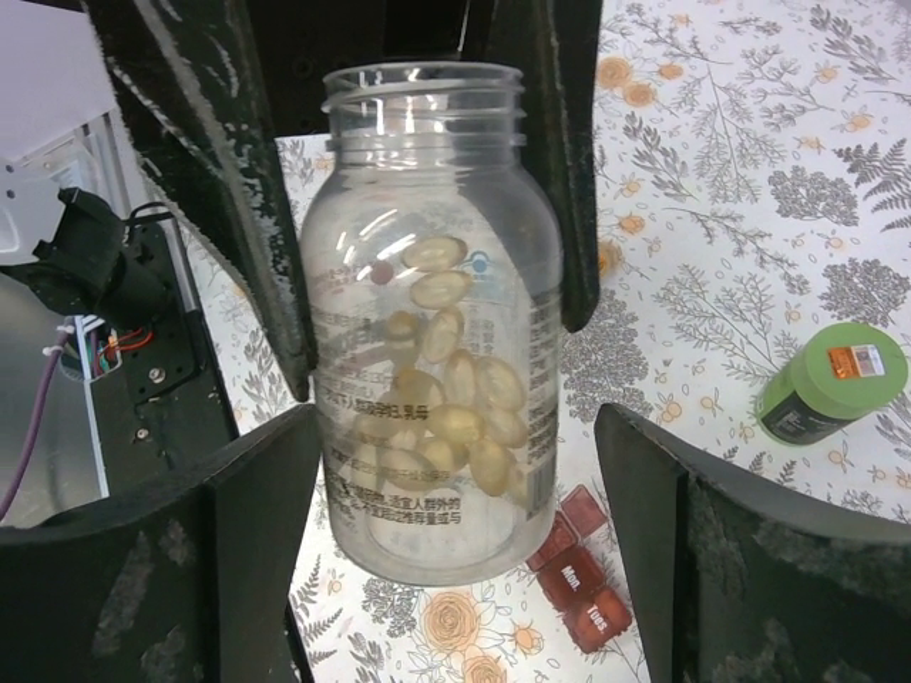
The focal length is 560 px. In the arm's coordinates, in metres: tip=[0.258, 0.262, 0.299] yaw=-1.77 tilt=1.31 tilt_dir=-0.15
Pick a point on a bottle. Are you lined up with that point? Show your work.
Bottle: pixel (432, 255)
Where the gripper would land if lowered vertically: (454, 420)
Offset right in the image ≈ 0.011 m (measured in the arm's xy plane; from this camera angle, the point appears left of the landing spot)
Offset up in the image ≈ 0.006 m
Image right, in the arm's axes = (cos(yaw), sin(yaw)) = (cos(-1.77), sin(-1.77)) = (-0.198, -0.980)
Image up, in the arm's axes = (-sin(yaw), cos(yaw)) = (0.980, -0.198)
Move = offset right × image right + offset up × image up = 0.011 × (-0.198, -0.980) + 0.006 × (0.980, -0.198) = (0.004, -0.012) m
New position = tip + move = (0.258, 0.262) + (0.004, -0.012) = (0.262, 0.250) m
Distance to move = √(0.004² + (-0.012)²) = 0.013 m
Lined up (within 0.02 m)? 0.013 < 0.02, so yes
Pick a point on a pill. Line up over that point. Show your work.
Pill: pixel (437, 290)
Where the gripper would land if lowered vertically: (454, 420)
Offset right in the image ≈ 0.011 m (measured in the arm's xy plane; from this camera angle, the point appears left of the landing spot)
Offset up in the image ≈ 0.001 m
Image right, in the arm's axes = (cos(yaw), sin(yaw)) = (cos(-1.77), sin(-1.77)) = (-0.198, -0.980)
Image up, in the arm's axes = (-sin(yaw), cos(yaw)) = (0.980, -0.198)
Move = offset right × image right + offset up × image up = 0.011 × (-0.198, -0.980) + 0.001 × (0.980, -0.198) = (-0.001, -0.011) m
New position = tip + move = (0.258, 0.262) + (-0.001, -0.011) = (0.257, 0.251) m
Distance to move = √((-0.001)² + (-0.011)²) = 0.011 m
Already lined up (within 0.02 m)? 0.011 < 0.02, so yes
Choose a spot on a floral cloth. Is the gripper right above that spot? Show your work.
Floral cloth: pixel (755, 164)
Where the gripper would land if lowered vertically: (454, 420)
Offset right in the image ≈ 0.207 m
Offset up in the image ≈ 0.295 m
Image right, in the arm's axes = (cos(yaw), sin(yaw)) = (cos(-1.77), sin(-1.77)) = (-0.198, -0.980)
Image up, in the arm's axes = (-sin(yaw), cos(yaw)) = (0.980, -0.198)
Move = offset right × image right + offset up × image up = 0.207 × (-0.198, -0.980) + 0.295 × (0.980, -0.198) = (0.248, -0.261) m
New position = tip + move = (0.258, 0.262) + (0.248, -0.261) = (0.506, 0.001) m
Distance to move = √(0.248² + (-0.261)²) = 0.360 m
Lined up (within 0.02 m)? 0.360 ≥ 0.02, so no
